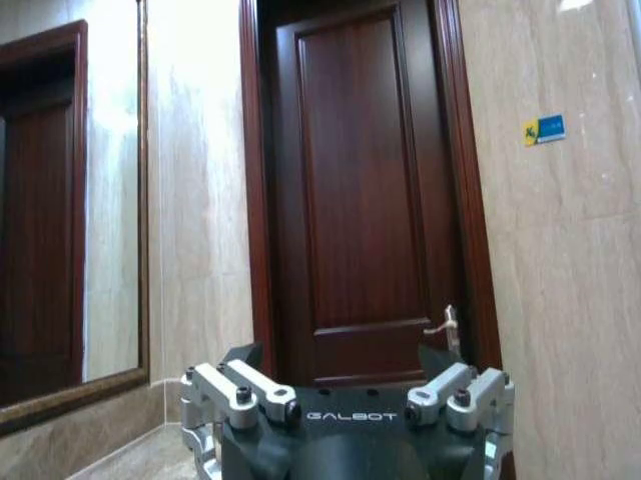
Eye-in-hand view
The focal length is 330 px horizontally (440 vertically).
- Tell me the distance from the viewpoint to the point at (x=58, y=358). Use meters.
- 1.34 m
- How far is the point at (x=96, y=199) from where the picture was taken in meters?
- 1.31 m
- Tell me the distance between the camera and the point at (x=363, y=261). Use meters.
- 1.21 m
